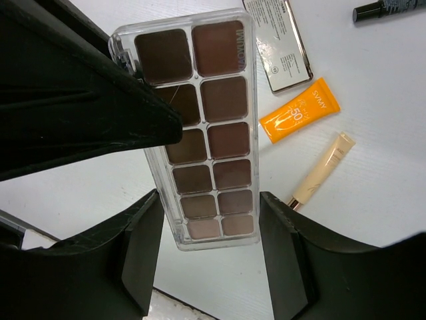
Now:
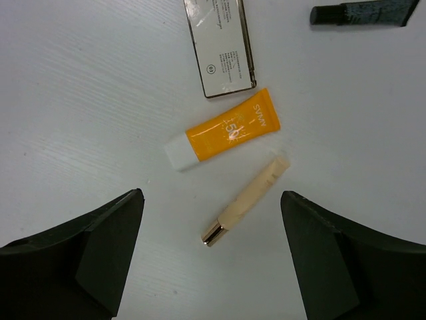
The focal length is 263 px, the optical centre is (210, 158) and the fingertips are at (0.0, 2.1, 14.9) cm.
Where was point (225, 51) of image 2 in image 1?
[284, 55]
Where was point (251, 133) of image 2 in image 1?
[314, 115]
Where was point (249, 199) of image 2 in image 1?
[319, 173]
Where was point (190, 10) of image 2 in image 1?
[255, 32]
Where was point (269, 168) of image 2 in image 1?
[334, 145]
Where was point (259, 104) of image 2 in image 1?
[317, 90]
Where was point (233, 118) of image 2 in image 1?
[297, 104]
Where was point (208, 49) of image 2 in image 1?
[271, 55]
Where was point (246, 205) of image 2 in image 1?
[316, 179]
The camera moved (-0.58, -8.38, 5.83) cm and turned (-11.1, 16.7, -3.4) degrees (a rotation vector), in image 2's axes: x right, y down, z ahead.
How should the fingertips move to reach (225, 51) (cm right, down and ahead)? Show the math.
Same point in image 1: (284, 55)
Lens distortion: small
Without the rotation = (284, 55) rotated by (11.1, -16.7, 3.4) degrees = (216, -1)
Disparity in y = -1 - 51 = -52 px
Pixels from centre = -1 - 158 = -159 px
Depth = (focal length * move down - pixels from centre * move ahead) / disparity = (263 * (-8.38) - (-159) * 5.83) / (-52) = (-2203.94 - (-926.97)) / (-52) = -1276.97 / (-52) = 24.6 cm
Right of the camera = (x - centre x) * depth / focal length = (225 - 210) * 24.6 / 263 = 1.4 cm
Down from the camera = (y - centre y) * depth / focal length = (51 - 158) * 24.6 / 263 = -10.0 cm
From the fingertips = (right, down, depth) - fingertips = (1.4, -10.0, 24.6) - (0.0, 2.1, 14.9) = (1.4, -12.1, 9.7) cm
If I closed now, would that point be between the fingertips? no
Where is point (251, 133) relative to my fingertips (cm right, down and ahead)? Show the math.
Same point in image 1: (314, 115)
Lens distortion: small
Without the rotation = (314, 115) rotated by (11.1, -16.7, 3.4) degrees = (239, 69)
Disparity in y = 69 - 133 = -64 px
Pixels from centre = 69 - 158 = -89 px
Depth = (focal length * move down - pixels from centre * move ahead) / disparity = (263 * (-8.38) - (-89) * 5.83) / (-64) = (-2203.94 - (-518.87)) / (-64) = -1685.07 / (-64) = 26.3 cm
Right of the camera = (x - centre x) * depth / focal length = (251 - 210) * 26.3 / 263 = 4.1 cm
Down from the camera = (y - centre y) * depth / focal length = (133 - 158) * 26.3 / 263 = -2.5 cm
From the fingertips = (right, down, depth) - fingertips = (4.1, -2.5, 26.3) - (0.0, 2.1, 14.9) = (4.1, -4.6, 11.4) cm
If I closed now, would that point be between the fingertips? no
